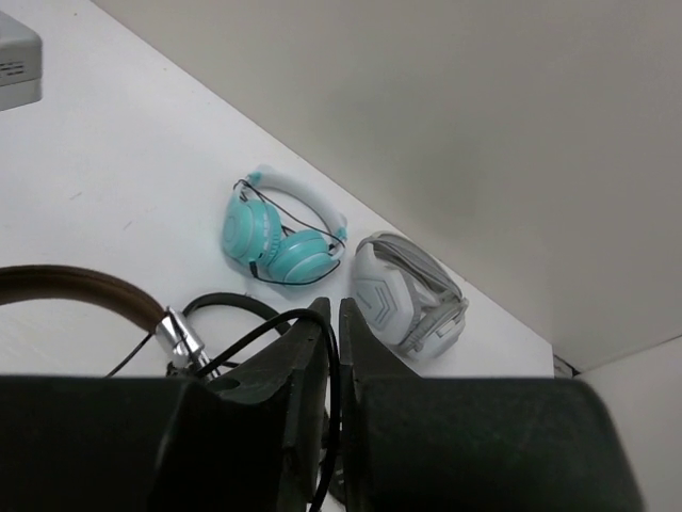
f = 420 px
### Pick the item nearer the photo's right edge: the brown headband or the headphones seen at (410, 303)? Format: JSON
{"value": "the headphones"}

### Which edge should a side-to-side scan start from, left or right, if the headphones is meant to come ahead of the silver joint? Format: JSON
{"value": "right"}

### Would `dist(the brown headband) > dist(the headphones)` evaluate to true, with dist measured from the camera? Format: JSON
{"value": "no"}

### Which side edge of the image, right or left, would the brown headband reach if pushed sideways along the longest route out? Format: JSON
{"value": "right"}

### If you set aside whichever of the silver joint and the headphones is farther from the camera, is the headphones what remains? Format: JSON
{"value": "no"}

